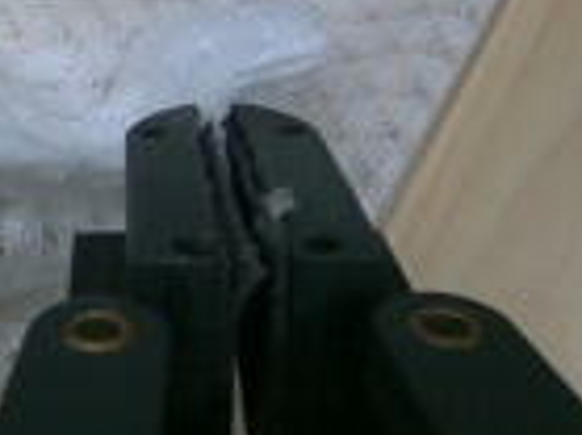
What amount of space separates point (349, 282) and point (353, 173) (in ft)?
0.149

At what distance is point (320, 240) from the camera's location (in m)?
0.076

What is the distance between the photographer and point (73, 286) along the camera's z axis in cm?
8.0

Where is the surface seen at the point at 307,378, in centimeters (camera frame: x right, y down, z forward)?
(0.1, 1.3, 7.5)

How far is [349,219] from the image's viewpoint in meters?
0.078

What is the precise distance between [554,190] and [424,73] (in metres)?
0.022

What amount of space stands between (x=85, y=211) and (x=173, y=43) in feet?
0.070

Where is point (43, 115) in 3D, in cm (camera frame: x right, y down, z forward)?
(-2.5, -1.0, 9.0)

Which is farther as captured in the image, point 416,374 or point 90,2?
point 90,2

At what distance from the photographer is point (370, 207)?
0.388 ft

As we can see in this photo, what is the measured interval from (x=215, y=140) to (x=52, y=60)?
0.020 m

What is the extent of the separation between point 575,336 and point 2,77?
75 millimetres

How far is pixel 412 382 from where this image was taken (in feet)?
0.210

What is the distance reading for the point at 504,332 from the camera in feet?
0.229

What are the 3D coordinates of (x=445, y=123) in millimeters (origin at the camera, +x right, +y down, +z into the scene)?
(20, -13, 125)

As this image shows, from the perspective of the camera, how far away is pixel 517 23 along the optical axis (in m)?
0.132

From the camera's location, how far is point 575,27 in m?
0.134

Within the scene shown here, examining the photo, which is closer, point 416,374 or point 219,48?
point 416,374

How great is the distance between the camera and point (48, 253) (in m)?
0.089

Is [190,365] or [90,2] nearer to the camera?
[190,365]
